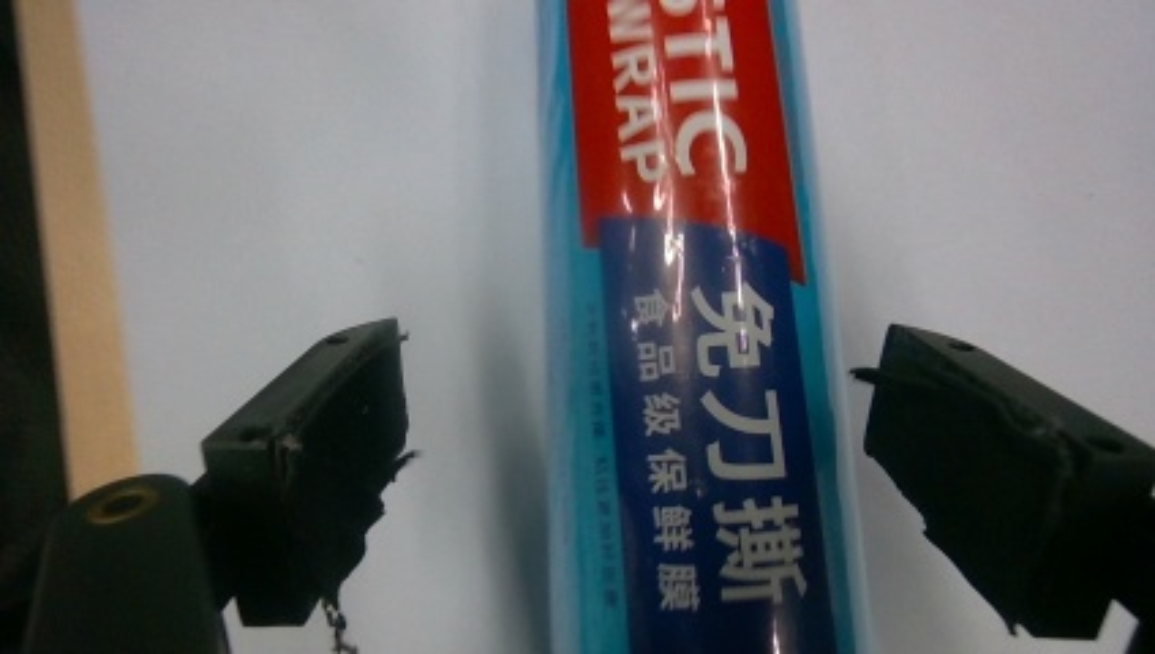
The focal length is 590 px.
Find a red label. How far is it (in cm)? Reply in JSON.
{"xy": [685, 156], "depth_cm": 10.6}
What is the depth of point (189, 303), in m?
0.148
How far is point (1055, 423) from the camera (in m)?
0.067
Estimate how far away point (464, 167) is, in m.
0.163
